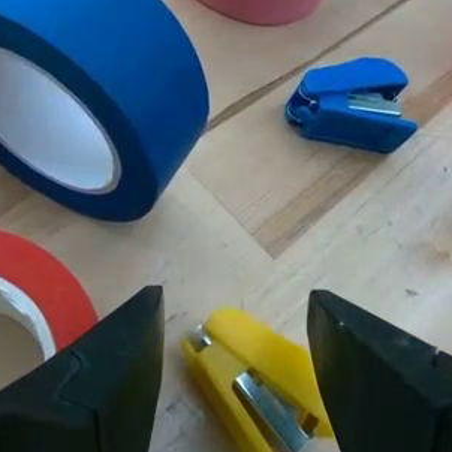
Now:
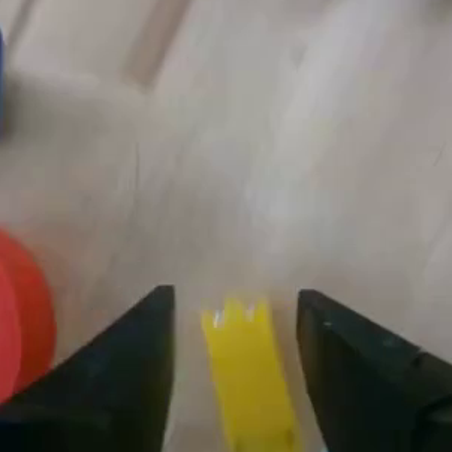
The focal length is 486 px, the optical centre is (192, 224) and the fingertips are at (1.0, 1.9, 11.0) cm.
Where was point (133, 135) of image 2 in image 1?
[243, 286]
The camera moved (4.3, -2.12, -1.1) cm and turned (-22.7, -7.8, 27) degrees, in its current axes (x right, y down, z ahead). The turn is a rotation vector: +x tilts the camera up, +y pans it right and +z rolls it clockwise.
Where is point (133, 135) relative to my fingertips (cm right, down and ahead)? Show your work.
Same point in image 1: (243, 286)
Lens distortion: small
Without the rotation = (243, 286) rotated by (22.7, 7.8, -27) degrees = (290, 47)
Shift in x = 290 - 133 = 157 px
Pixels from centre = 290 - 192 = 98 px
Depth = (focal length * move right - pixels from centre * move ahead) / shift = (486 * 4.3 - 98 * (-1.1)) / 157 = (2089.8 - (-107.8)) / 157 = 2197.6 / 157 = 14.0 cm
Right of the camera = (x - centre x) * depth / focal length = (133 - 192) * 14.0 / 486 = -1.7 cm
Down from the camera = (y - centre y) * depth / focal length = (135 - 224) * 14.0 / 486 = -2.6 cm
From the fingertips = (right, down, depth) - fingertips = (-1.7, -2.6, 14.0) - (1.0, 1.9, 11.0) = (-2.7, -4.5, 3.0) cm
Between the fingers? no
